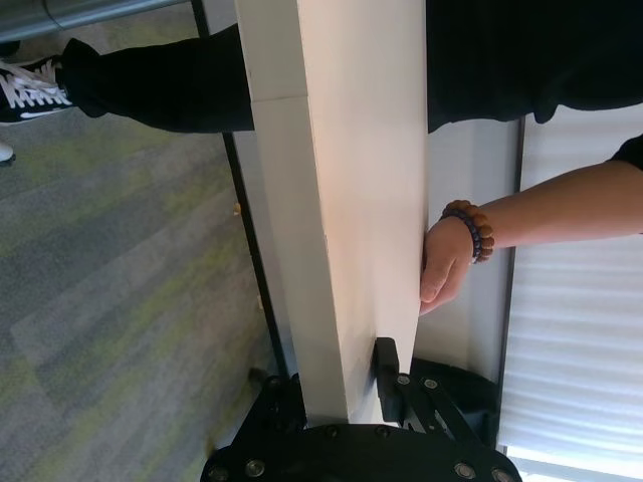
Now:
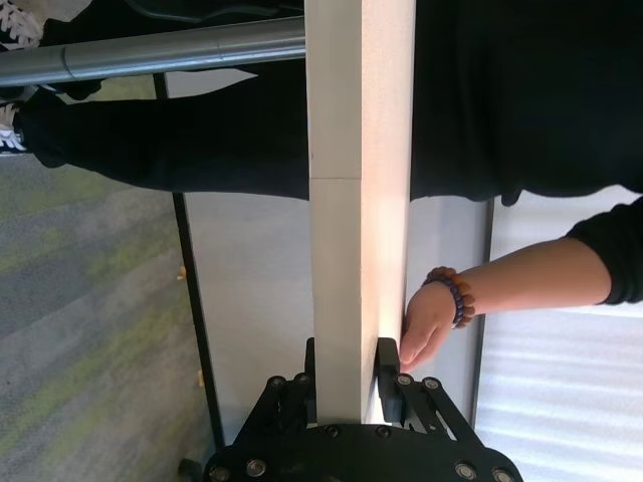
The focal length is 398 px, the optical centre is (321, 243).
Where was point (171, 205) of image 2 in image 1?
[223, 148]
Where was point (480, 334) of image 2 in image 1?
[512, 250]
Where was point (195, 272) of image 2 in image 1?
[249, 208]
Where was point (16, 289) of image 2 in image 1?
[115, 222]
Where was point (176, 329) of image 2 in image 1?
[237, 259]
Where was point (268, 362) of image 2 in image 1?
hidden
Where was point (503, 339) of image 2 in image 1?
[534, 253]
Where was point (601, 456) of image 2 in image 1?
[627, 355]
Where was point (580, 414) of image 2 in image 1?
[607, 318]
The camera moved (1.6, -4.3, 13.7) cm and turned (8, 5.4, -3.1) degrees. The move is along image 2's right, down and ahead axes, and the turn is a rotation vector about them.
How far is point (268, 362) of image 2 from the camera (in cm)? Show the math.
Same point in image 1: hidden, so can't triangulate
Estimated depth: about 144.1 cm
